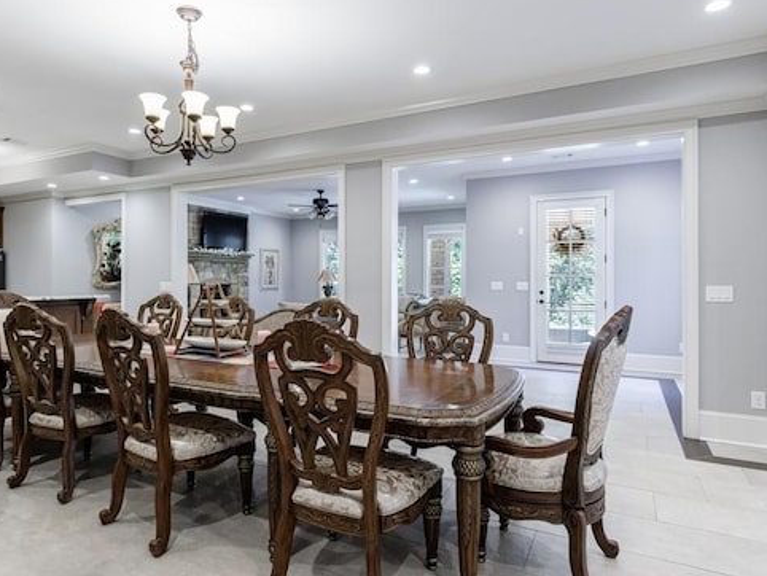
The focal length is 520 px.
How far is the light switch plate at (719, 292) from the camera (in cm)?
381.2
